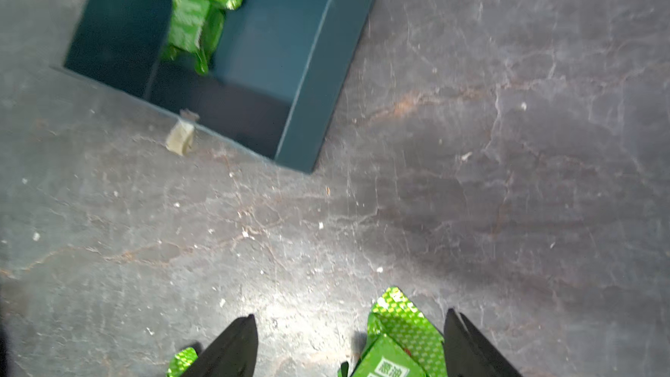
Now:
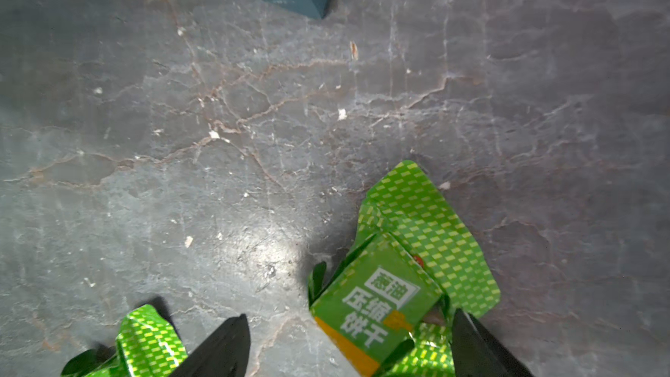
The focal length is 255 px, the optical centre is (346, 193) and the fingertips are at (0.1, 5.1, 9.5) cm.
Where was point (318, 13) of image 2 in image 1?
[308, 170]
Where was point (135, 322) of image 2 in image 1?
[179, 360]
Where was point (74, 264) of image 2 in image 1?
[141, 318]
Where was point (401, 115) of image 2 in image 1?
[354, 228]
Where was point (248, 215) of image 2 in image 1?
[262, 285]
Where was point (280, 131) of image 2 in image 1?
[285, 234]
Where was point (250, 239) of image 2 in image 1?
[262, 301]
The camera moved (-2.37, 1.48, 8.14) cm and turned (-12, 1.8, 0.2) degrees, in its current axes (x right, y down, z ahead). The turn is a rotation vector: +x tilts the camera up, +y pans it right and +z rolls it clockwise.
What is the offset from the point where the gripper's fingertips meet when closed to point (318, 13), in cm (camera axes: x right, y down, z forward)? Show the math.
In image 1: (308, 170)
Lens distortion: small, but non-square pixels can throw off triangulation
Depth ≈ 10.4 cm
Right of the camera ≈ -1.1 cm
Down from the camera ≈ -6.8 cm
Offset = (right, down, depth) - fingertips = (-1.1, -6.8, 10.4) - (0.1, 5.1, 9.5) = (-1.2, -11.9, 0.9) cm
Between the fingers? no
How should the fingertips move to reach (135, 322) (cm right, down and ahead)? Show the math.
In image 1: (179, 360)
Lens distortion: small
Without the rotation = (179, 360) rotated by (12, -1.8, -0.2) degrees = (186, 295)
Shift in x = 186 - 135 = 51 px
Pixels from centre = 186 - 346 = -160 px
Depth = (focal length · move right - pixels from centre · move ahead) / shift = (255 · (-2.37) - (-160) · 8.14) / 51 = (-604.35 - (-1302.4)) / 51 = 698.05 / 51 = 13.7 cm
Right of the camera ≈ -11.4 cm
Down from the camera ≈ 6.4 cm
Offset = (right, down, depth) - fingertips = (-11.4, 6.4, 13.7) - (0.1, 5.1, 9.5) = (-11.5, 1.3, 4.2) cm
Between the fingers? no
